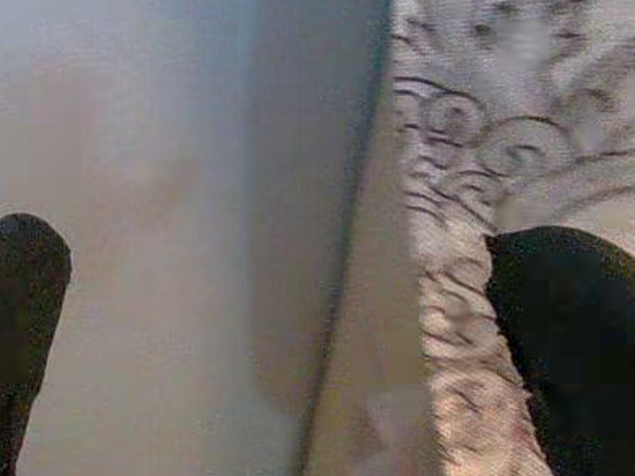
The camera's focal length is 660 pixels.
Comparing the spot at (260, 72) with the spot at (452, 462), the nearer to the camera is the spot at (452, 462).
Comparing the spot at (525, 33) and the spot at (531, 278), the more distant object is the spot at (525, 33).
Going straight from the spot at (531, 278) to the spot at (627, 137) covers 94 mm.
Relative to the camera, the spot at (572, 23) sits at a depth of 163 mm.
From the lens, the spot at (627, 137) is about 172 mm away.
The estimated distance from the spot at (192, 220) to the spot at (260, 72) is 112 mm.
